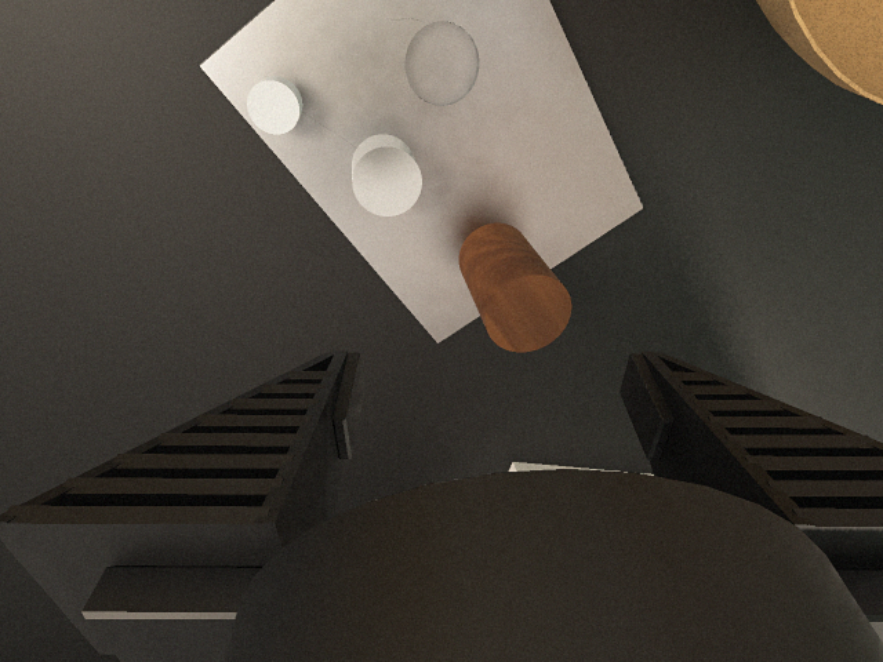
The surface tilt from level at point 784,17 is 80°.
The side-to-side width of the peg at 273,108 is 1.9 cm.
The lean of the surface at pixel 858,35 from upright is 37°.
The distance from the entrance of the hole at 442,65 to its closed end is 0.4 cm.
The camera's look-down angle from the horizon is 57°.
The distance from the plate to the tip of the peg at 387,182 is 2.5 cm.
